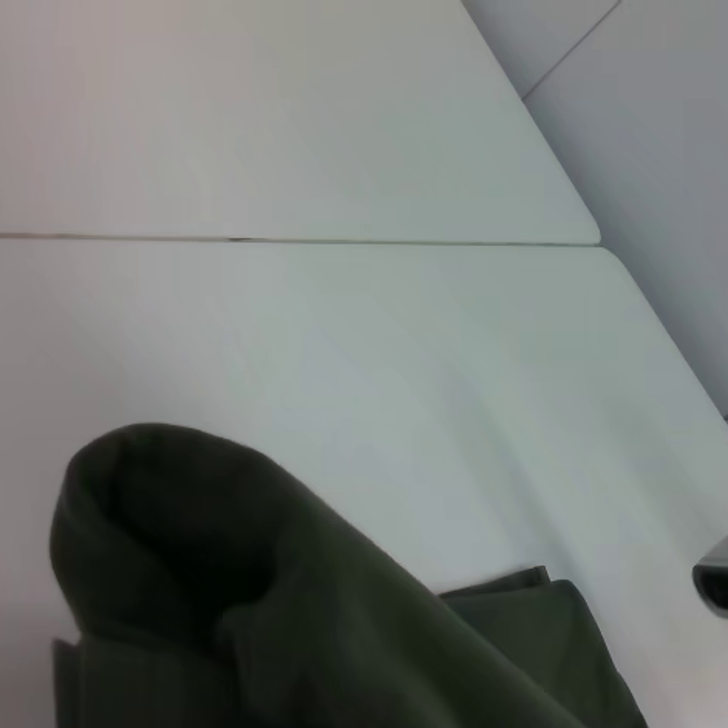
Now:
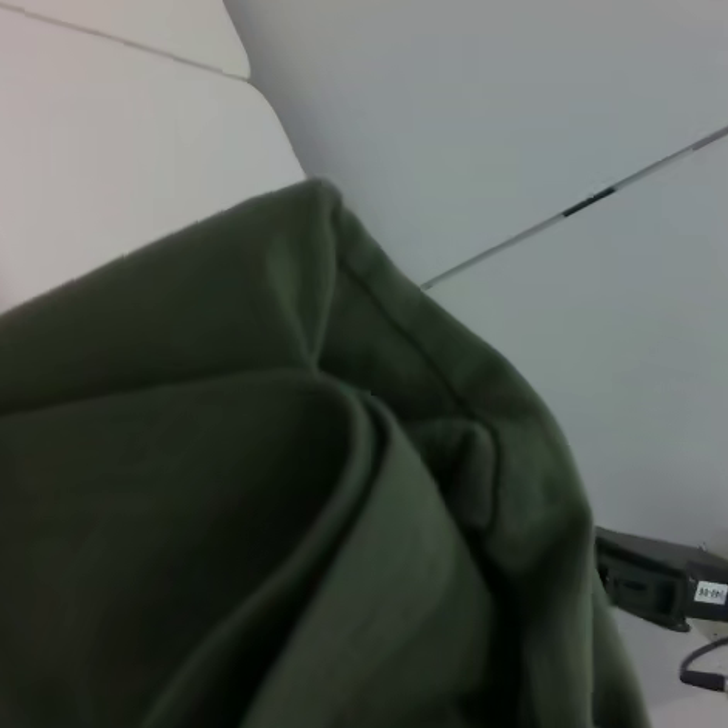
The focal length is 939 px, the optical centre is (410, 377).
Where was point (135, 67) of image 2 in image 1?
[522, 260]
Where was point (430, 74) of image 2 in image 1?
out of view
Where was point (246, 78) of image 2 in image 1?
[598, 242]
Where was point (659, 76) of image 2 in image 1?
out of view
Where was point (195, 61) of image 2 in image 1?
[561, 241]
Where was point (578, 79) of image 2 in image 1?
out of view
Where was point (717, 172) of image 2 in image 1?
out of view
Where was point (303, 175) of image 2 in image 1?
[652, 311]
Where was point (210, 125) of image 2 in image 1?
[578, 290]
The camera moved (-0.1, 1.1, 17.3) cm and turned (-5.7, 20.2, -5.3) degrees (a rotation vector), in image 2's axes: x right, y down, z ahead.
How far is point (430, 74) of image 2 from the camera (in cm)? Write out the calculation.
Same point in image 1: out of view, so can't triangulate
Estimated depth ≈ 70.6 cm
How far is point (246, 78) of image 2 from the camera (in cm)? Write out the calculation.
Same point in image 1: (598, 242)
Lens distortion: small
With the camera's turn undone = (598, 242) rotated by (5.7, -20.2, 5.3) degrees = (280, 149)
Disparity in y = 149 - 78 = 71 px
Pixels from centre = 149 - 377 = -228 px
Depth = (focal length · move down - pixels from centre · move ahead) / disparity = (939 · 1.1 - (-228) · 17.3) / 71 = (1032.9 - (-3944.4)) / 71 = 4977.3 / 71 = 70.1 cm
